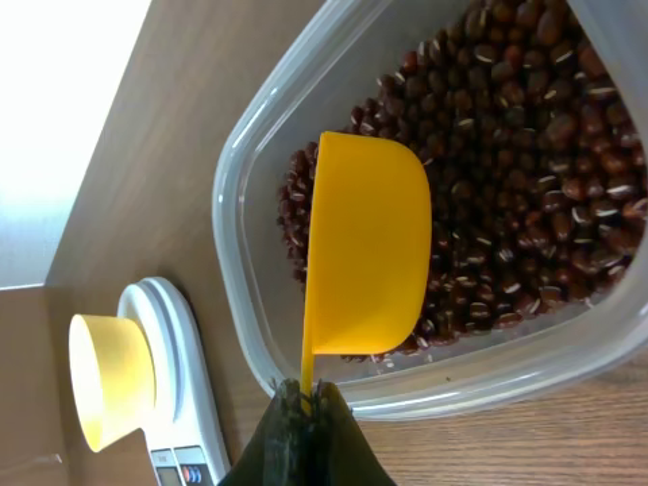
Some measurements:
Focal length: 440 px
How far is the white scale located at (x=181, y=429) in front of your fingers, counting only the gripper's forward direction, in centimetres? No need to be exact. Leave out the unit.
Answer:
20
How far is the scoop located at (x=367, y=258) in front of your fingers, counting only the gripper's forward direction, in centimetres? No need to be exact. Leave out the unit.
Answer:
2
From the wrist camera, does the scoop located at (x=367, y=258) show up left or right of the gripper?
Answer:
right
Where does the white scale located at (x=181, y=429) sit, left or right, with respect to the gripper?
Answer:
left
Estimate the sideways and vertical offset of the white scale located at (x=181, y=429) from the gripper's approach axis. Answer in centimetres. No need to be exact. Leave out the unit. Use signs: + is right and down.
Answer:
-12, 23
